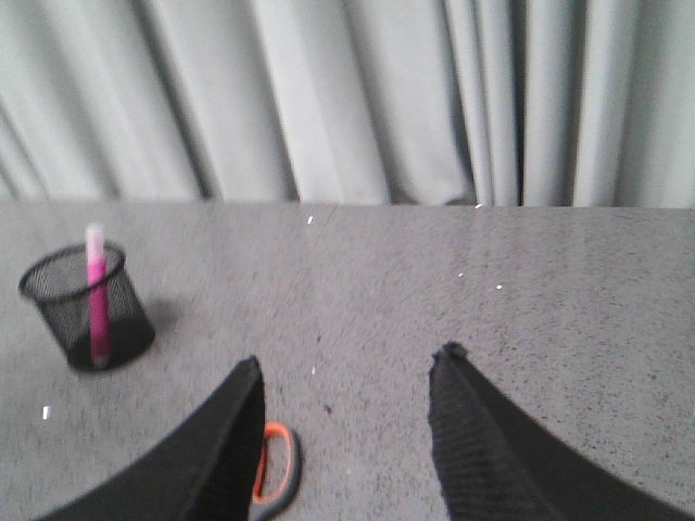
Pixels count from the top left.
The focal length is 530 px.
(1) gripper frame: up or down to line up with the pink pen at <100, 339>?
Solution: Down.
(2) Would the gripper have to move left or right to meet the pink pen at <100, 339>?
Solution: Left.
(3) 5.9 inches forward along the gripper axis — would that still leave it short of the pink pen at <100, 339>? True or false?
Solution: True.
